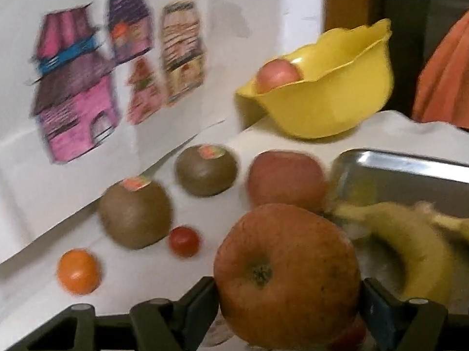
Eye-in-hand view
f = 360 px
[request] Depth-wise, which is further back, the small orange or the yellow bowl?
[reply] the yellow bowl
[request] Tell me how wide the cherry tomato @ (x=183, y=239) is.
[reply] 2.4 cm
